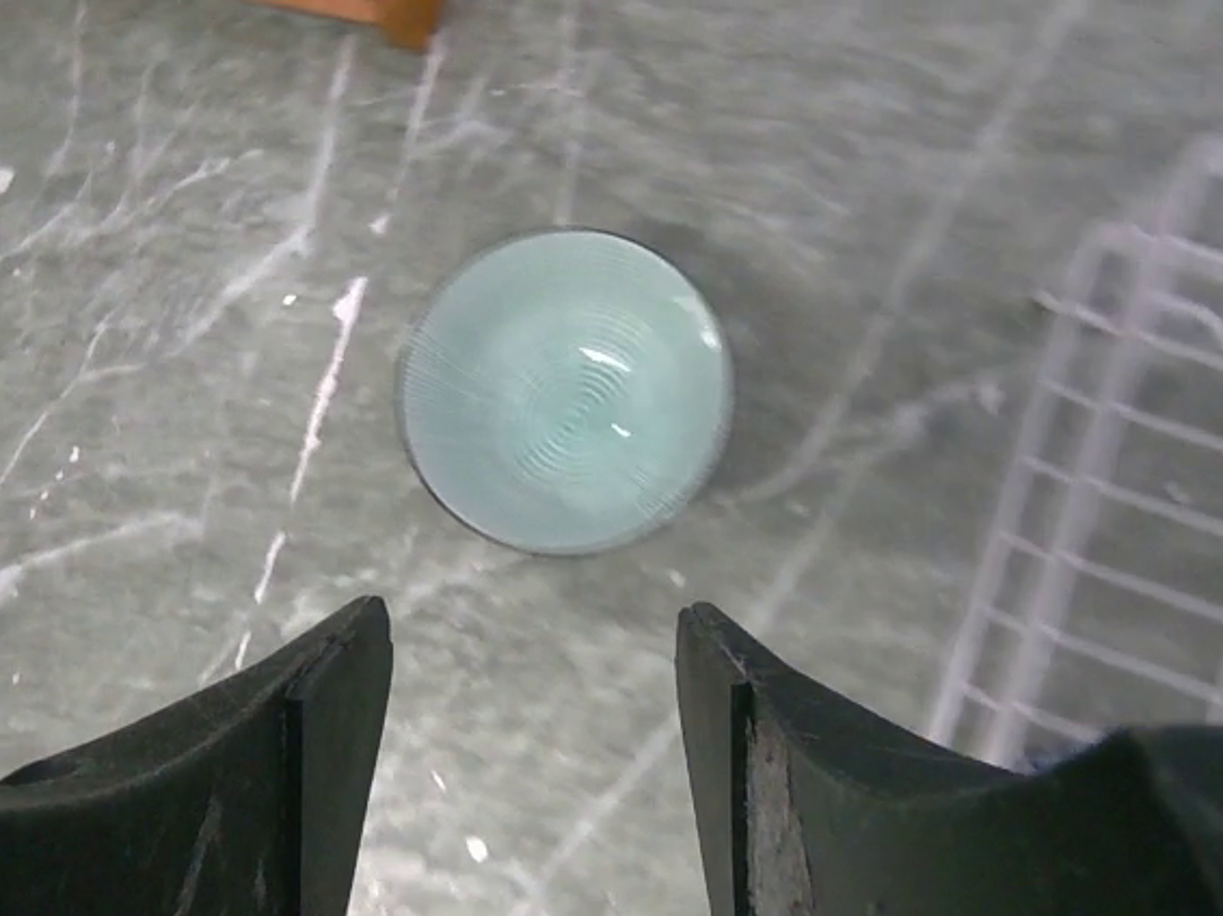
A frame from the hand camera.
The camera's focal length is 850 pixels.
Operator: How wide is the pale green bowl where the fingers would close on it? (in mm)
Robot: About 112 millimetres.
Operator: Estimate how far the pale green bowl @ column 565, row 368 lies from the dish rack @ column 1103, row 610 in the physical scene. (in mm)
Robot: About 224 millimetres.
